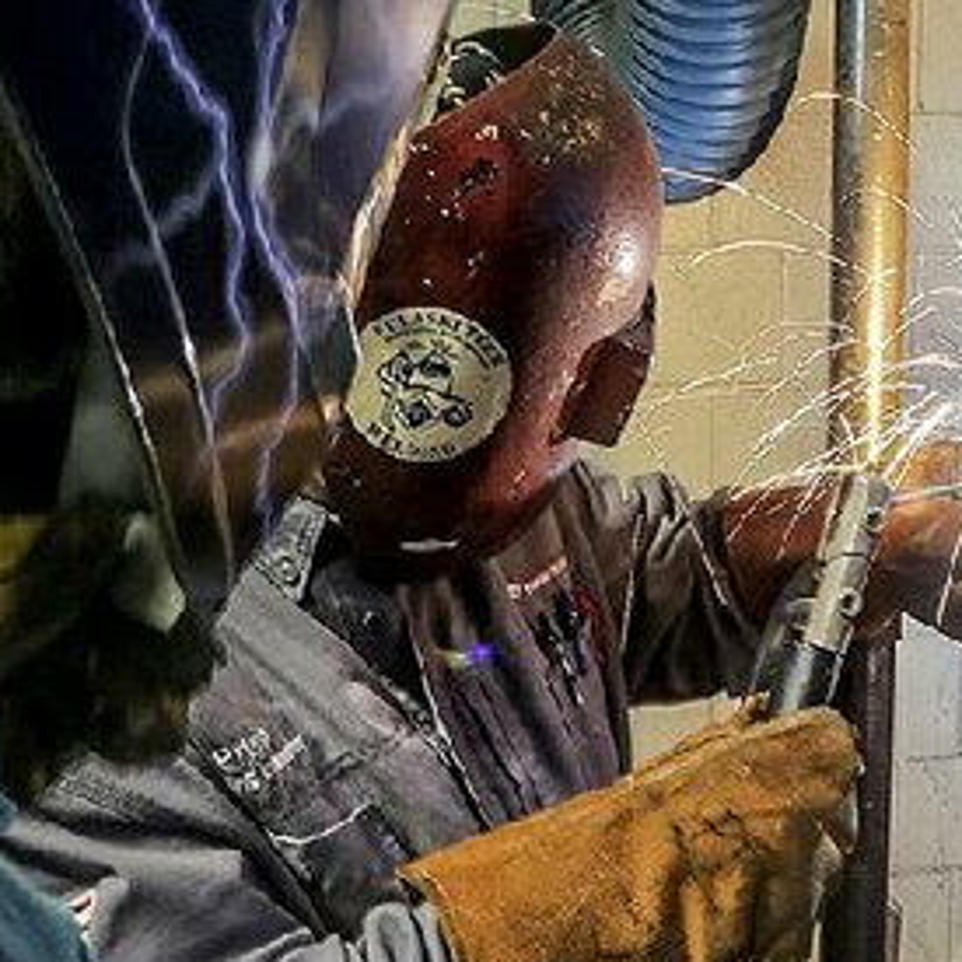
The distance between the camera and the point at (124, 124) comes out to 52 cm.
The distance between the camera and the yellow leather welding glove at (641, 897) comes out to 90 cm.
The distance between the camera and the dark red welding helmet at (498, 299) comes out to 100 cm.
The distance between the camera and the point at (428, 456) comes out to 100 cm.
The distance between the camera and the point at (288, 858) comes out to 94 cm.
